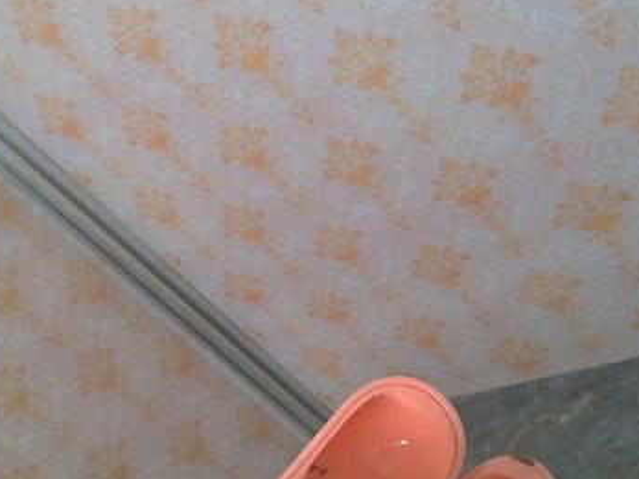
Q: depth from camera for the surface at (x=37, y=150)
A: Around 71.6 centimetres.
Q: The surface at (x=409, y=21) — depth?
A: Around 49.3 centimetres.
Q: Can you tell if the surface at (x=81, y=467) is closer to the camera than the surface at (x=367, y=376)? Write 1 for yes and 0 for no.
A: 1
